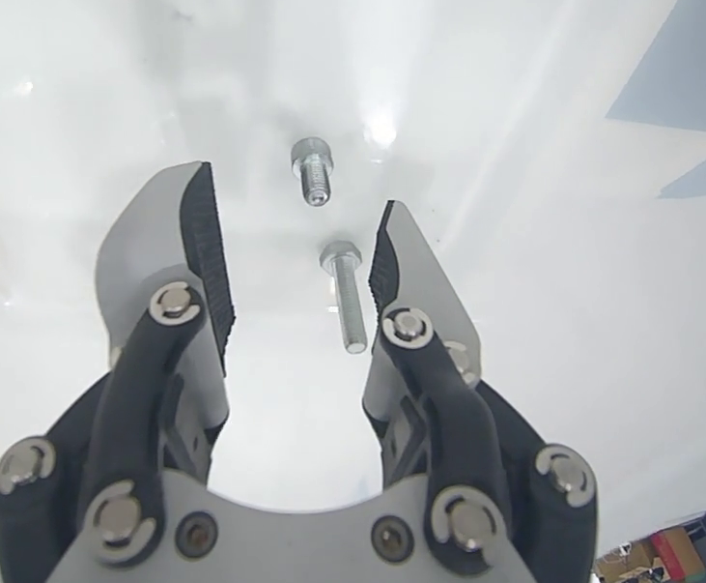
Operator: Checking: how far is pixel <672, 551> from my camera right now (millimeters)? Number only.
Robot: 4200
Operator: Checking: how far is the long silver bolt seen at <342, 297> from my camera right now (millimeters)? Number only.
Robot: 167
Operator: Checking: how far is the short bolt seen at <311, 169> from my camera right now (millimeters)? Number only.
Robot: 136
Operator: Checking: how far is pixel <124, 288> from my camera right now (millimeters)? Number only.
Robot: 89
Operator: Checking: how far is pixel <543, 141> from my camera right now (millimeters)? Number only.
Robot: 152
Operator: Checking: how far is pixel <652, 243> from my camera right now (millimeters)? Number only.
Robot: 202
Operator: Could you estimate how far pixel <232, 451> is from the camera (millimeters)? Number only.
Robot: 296
